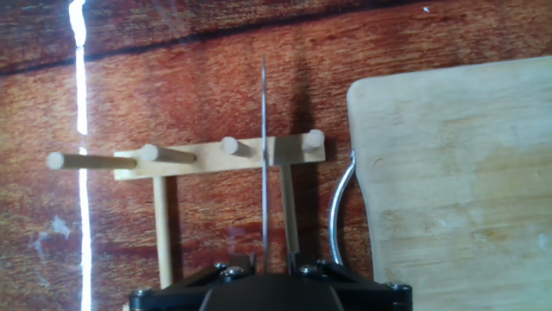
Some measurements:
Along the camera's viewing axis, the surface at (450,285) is 10.8 in out.
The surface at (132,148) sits 12.0 in from the camera.
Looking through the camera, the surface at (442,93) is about 11.2 in away.
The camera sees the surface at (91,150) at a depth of 12.0 in.
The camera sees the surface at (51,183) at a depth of 12.0 in.
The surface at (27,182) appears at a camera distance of 12.0 in.
